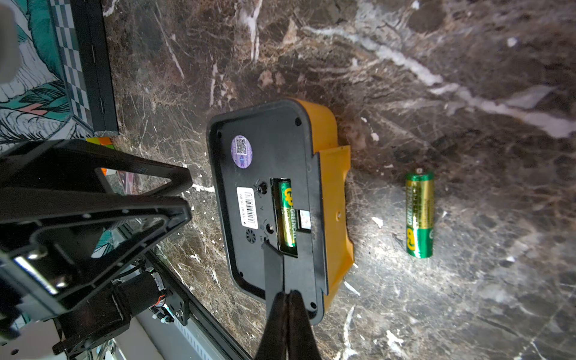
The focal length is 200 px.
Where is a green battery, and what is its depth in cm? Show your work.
Location: (418, 179)
Edge pixels: (419, 168), (420, 258)
Apparent span = √((420 - 419)² + (258 - 168)²) = 90 px
Real span ≈ 5.0 cm
Depth = focal length · real span / apparent span = 200 · 5.0 / 90 = 11.1 cm
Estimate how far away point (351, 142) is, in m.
0.141
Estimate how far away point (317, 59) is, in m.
0.142
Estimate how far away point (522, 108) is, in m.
0.093
